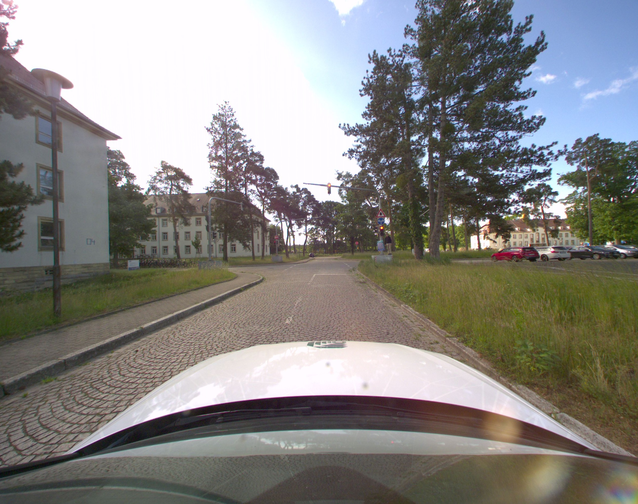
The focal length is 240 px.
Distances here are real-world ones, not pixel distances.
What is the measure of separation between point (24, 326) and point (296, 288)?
7149mm

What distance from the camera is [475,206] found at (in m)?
22.0

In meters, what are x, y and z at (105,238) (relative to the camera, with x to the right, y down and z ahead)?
(-18.52, -1.01, 20.30)

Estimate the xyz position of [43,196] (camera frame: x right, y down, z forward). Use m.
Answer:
(-9.90, -1.90, 8.43)

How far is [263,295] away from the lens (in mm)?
8847

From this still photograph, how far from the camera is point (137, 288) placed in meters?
9.41

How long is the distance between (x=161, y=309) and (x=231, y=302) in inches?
77.6

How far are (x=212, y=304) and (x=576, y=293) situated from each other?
9132mm

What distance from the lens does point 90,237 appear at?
19.0 meters

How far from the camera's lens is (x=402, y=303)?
6.97m

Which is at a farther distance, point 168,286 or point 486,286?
point 168,286

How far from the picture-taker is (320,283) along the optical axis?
11684mm

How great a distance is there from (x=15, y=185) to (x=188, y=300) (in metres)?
6.51

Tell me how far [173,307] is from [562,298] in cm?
941

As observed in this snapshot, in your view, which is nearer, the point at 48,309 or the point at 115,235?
the point at 48,309

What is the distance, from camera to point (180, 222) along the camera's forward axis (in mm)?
51529

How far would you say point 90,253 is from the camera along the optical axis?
748 inches

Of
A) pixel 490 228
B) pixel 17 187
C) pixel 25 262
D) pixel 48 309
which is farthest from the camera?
pixel 490 228

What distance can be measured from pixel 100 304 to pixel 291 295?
17.5 feet

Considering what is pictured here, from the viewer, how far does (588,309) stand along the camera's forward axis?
3.98 metres

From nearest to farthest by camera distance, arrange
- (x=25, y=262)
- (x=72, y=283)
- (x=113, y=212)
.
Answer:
(x=25, y=262), (x=72, y=283), (x=113, y=212)

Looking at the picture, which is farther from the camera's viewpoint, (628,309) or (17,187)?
(17,187)

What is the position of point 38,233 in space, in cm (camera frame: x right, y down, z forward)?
(-1860, -108, 1556)
